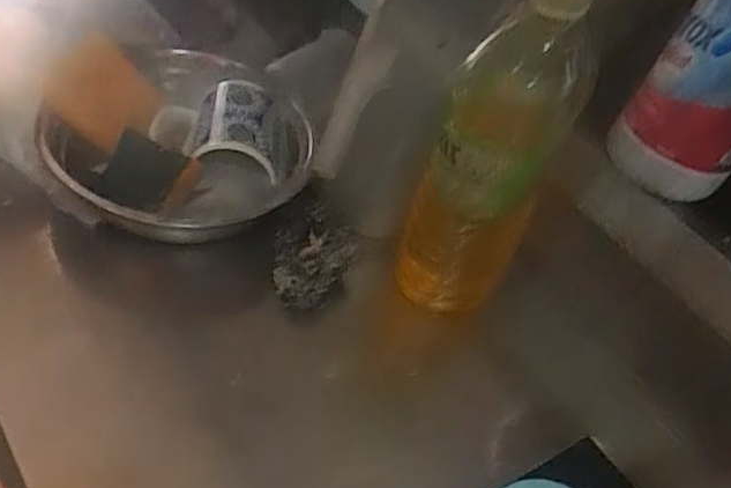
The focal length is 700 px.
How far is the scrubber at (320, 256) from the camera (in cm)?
61.4
